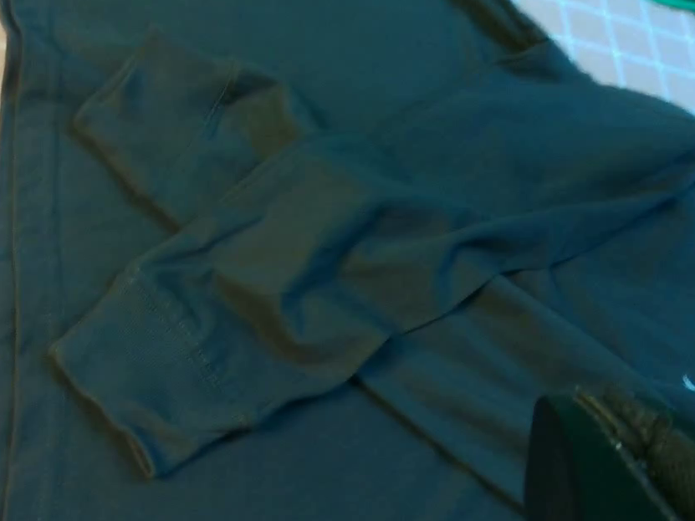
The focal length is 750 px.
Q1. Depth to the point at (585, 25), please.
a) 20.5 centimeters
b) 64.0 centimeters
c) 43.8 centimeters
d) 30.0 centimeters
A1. b

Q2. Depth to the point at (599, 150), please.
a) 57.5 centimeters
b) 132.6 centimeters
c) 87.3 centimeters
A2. a

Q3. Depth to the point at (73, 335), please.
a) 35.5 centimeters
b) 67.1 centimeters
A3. a

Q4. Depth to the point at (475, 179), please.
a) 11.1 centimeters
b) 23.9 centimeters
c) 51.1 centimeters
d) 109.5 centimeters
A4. c

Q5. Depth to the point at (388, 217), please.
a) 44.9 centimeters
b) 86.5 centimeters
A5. a

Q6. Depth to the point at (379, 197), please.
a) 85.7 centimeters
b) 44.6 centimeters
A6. b

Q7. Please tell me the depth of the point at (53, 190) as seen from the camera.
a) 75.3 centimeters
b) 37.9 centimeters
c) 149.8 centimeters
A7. b

